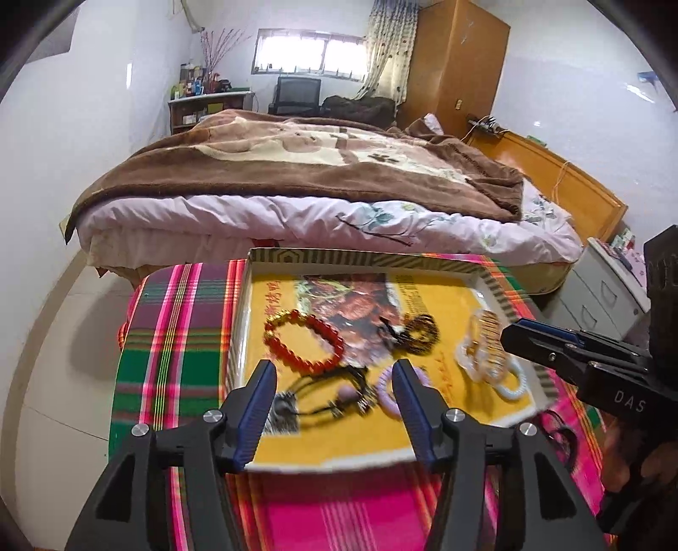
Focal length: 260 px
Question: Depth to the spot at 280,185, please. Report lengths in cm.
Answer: About 58.7 cm.

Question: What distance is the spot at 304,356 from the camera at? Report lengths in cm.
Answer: About 23.3 cm.

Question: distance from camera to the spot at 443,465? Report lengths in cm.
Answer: About 6.4 cm.

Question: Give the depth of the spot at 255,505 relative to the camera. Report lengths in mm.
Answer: About 137 mm.

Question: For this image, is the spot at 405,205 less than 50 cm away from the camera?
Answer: No.

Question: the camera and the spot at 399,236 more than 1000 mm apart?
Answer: No.

